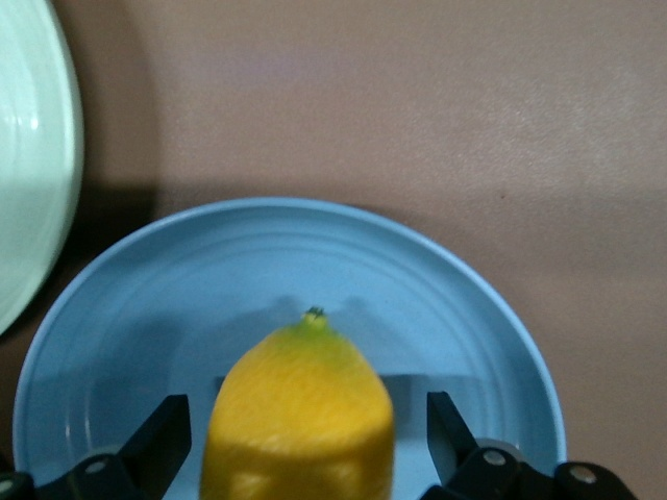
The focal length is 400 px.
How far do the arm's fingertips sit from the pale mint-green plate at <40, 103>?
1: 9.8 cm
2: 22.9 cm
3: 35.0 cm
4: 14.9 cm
4
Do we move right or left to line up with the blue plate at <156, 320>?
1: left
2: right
1
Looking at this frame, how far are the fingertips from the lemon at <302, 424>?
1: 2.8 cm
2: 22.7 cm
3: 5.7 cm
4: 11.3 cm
3
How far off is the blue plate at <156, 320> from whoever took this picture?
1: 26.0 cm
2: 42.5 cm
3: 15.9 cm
3
